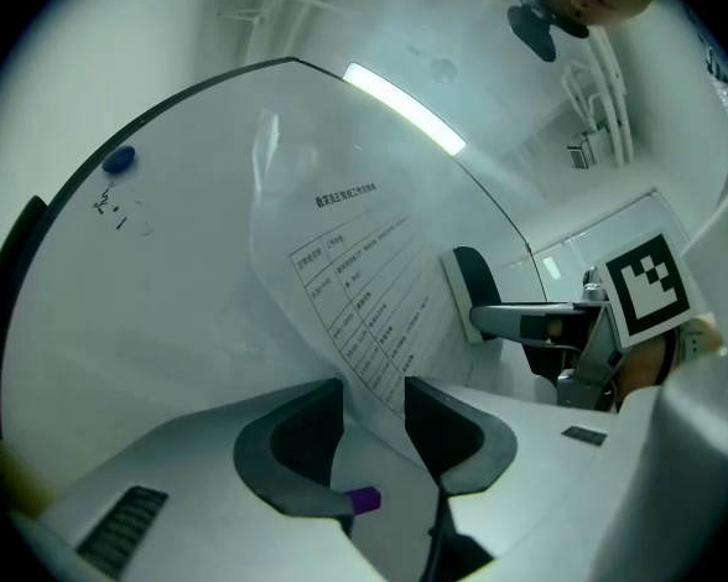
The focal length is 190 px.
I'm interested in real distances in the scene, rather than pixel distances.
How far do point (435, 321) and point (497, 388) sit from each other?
157 mm

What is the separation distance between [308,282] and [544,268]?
8.792ft

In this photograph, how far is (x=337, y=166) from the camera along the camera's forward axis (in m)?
0.173

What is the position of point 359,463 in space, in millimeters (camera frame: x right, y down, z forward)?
(-4, 111, 95)

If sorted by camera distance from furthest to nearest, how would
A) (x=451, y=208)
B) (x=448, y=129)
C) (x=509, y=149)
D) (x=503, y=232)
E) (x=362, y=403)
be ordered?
(x=509, y=149) > (x=448, y=129) > (x=503, y=232) > (x=451, y=208) > (x=362, y=403)

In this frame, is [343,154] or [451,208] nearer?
[343,154]

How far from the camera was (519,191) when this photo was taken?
6.387 ft

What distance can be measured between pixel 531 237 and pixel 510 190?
2.633 ft

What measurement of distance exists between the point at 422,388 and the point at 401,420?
7.5 cm

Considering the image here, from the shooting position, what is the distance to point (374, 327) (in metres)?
0.132

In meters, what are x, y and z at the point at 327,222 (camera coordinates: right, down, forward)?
(-0.029, -0.054, 0.141)

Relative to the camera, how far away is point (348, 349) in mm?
116

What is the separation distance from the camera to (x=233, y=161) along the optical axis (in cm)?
11.7

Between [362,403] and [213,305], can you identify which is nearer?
[213,305]

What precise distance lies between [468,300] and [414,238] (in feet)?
0.301

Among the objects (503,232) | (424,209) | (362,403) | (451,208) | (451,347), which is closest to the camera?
(362,403)

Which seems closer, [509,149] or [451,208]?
[451,208]

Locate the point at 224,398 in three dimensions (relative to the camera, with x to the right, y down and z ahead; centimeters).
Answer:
(-8.5, 6.5, 9.1)

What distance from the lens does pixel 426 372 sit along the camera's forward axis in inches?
5.73

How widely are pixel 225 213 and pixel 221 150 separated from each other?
0.247 ft

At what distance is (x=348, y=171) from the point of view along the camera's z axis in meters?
0.180

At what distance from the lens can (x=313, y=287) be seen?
0.385ft

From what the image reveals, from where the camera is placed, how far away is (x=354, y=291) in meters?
0.133
